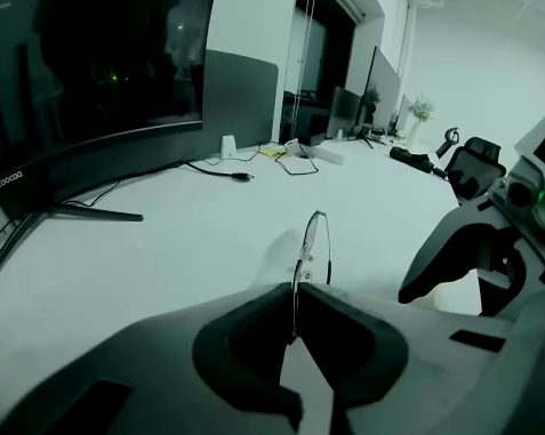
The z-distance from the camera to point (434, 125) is 152.4 centimetres.
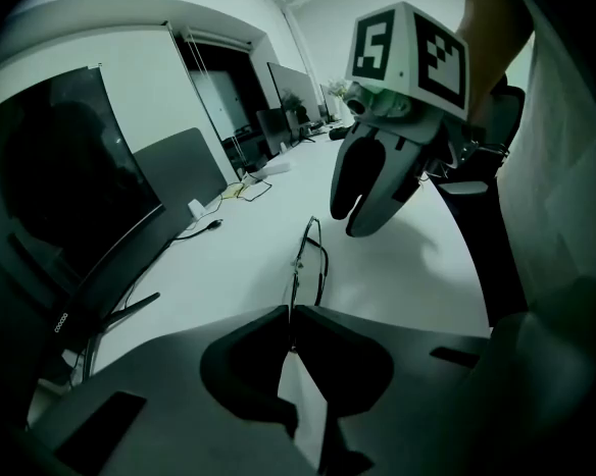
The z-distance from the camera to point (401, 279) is 14.6 centimetres.
